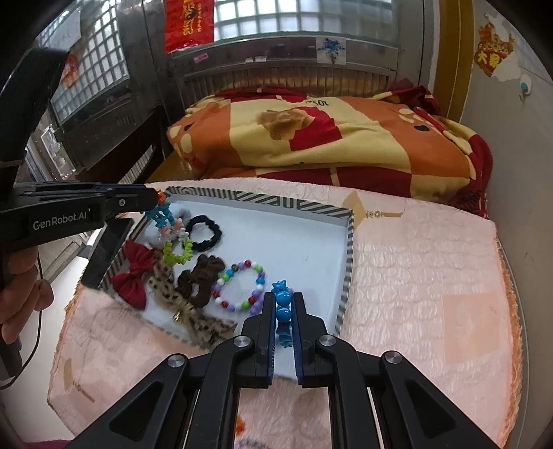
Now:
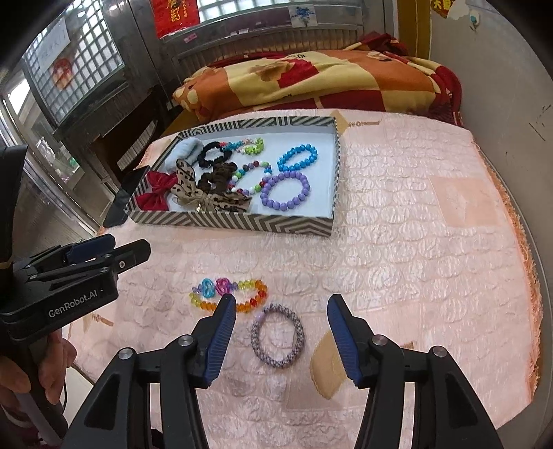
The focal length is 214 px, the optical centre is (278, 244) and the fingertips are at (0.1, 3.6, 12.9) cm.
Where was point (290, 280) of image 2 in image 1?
[269, 421]
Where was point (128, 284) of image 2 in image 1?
[106, 368]
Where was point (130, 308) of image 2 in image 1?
[109, 393]
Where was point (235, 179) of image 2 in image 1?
[221, 283]
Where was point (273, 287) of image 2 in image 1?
[251, 424]
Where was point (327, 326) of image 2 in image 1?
out of view
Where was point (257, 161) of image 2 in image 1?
[249, 261]
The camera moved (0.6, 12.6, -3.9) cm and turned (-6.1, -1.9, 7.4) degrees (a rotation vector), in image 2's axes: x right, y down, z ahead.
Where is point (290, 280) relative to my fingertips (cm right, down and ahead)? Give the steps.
Match in image 1: (269, 421)
Lens distortion: too large to triangulate
Depth by eye: about 22.1 cm
Right of the camera = (x - centre x) * depth / focal length = (290 - 278) * 22.1 / 214 = 1.2 cm
Down from the camera = (y - centre y) * depth / focal length = (280 - 244) * 22.1 / 214 = 3.7 cm
From the fingertips = (right, down, depth) - fingertips = (1.2, 3.7, 22.1) - (0.1, 3.6, 12.9) = (1.1, 0.1, 9.2) cm
Is that point where the fingertips would close? no
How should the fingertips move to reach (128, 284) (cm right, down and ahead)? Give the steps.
Match in image 1: (106, 368)
Lens distortion: too large to triangulate
Depth by eye: about 25.4 cm
Right of the camera: about -22.0 cm
Down from the camera: about 5.8 cm
From the fingertips = (right, down, depth) - fingertips = (-22.0, 5.8, 25.4) - (0.1, 3.6, 12.9) = (-22.1, 2.2, 12.5) cm
Is that point where the fingertips would close? no
